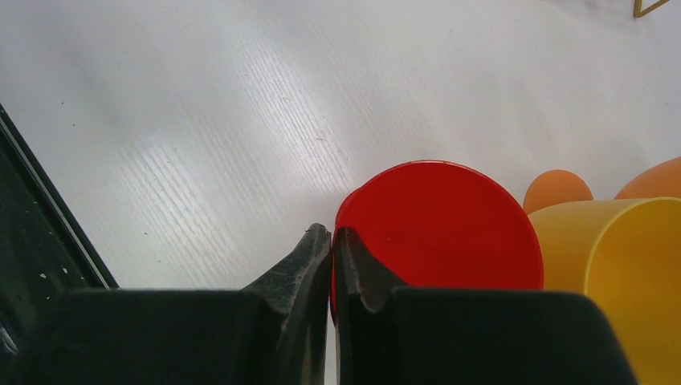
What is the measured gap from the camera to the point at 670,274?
0.578ft

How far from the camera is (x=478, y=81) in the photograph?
31.5 centimetres

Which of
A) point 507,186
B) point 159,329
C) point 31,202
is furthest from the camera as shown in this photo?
point 507,186

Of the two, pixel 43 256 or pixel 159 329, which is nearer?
pixel 159 329

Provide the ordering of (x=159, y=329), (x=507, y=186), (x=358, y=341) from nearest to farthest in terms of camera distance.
(x=159, y=329) → (x=358, y=341) → (x=507, y=186)

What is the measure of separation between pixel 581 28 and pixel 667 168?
0.193m

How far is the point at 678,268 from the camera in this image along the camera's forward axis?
0.173 metres

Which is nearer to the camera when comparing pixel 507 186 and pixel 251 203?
pixel 251 203

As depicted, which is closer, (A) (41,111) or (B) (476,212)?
(B) (476,212)

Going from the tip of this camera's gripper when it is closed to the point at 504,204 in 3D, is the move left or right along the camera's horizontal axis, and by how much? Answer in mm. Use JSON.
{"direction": "right", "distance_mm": 66}

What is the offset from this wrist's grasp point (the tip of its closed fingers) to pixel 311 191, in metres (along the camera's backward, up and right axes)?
(-0.140, 0.018, -0.019)

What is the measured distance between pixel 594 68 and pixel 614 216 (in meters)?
0.265

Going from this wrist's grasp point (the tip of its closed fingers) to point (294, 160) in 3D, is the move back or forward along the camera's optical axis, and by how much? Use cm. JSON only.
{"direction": "forward", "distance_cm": 13.8}

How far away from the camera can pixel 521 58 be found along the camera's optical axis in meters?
0.322

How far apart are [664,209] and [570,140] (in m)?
0.198

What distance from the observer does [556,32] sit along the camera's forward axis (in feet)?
1.077

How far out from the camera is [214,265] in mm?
276

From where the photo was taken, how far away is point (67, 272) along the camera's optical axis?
25.6 centimetres

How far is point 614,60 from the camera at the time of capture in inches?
13.30

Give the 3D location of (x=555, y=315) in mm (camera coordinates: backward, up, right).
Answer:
(-32, -12, 21)

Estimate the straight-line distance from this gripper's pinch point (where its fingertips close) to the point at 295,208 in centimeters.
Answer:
14.1

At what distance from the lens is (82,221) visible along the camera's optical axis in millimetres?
261

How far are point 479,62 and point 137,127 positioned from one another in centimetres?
29.8

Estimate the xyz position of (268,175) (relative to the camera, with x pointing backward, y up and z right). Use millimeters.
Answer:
(-284, 13, -57)

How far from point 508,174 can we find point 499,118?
52 mm

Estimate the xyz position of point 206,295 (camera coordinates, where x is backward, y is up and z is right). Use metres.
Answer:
(-0.034, -0.010, -0.013)

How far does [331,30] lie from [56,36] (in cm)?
21.2
